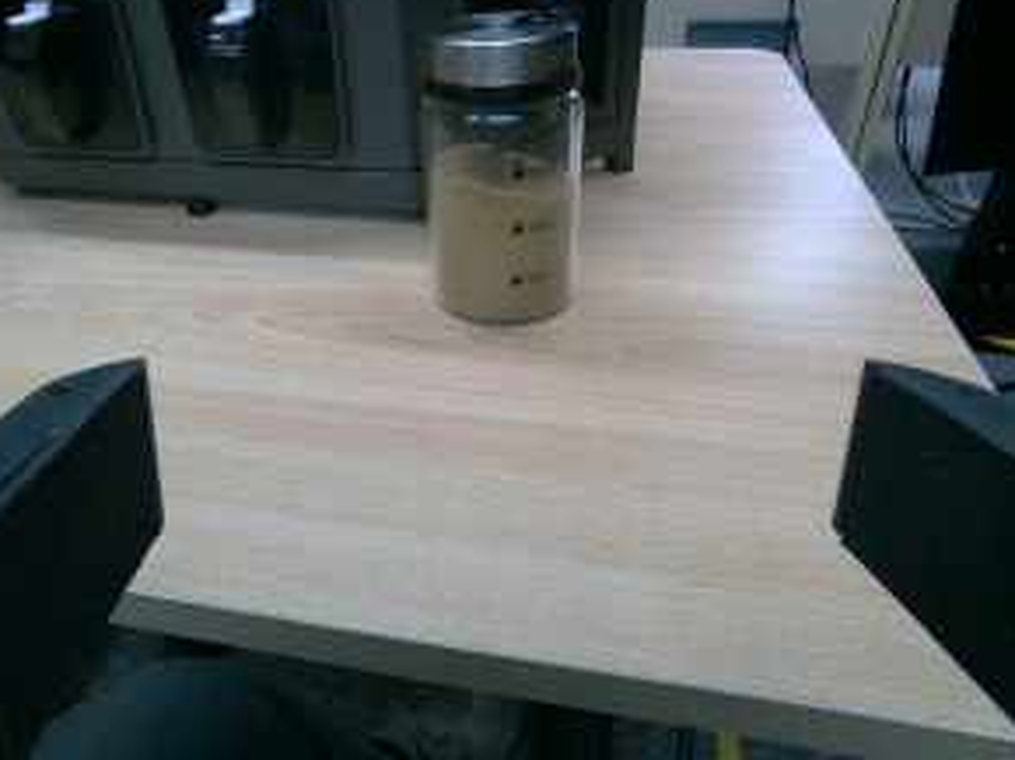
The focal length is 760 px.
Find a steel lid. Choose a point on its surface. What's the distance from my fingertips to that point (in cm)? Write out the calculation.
Where the fingertips would meet: pixel (489, 385), depth ≈ 11.2 cm
Steel lid: pixel (498, 54), depth ≈ 23.4 cm
Forward = object depth - fingertip depth = 23.4 - 11.2 = 12.2 cm
Right of the fingertips ≈ 1.3 cm
Down from the fingertips ≈ -9.5 cm
Distance = √(forward² + right² + down²) = √(12.2² + 1.3² + (-9.5)²) = 15.5 cm
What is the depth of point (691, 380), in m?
0.251
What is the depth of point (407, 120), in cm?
33.0
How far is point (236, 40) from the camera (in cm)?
31.3
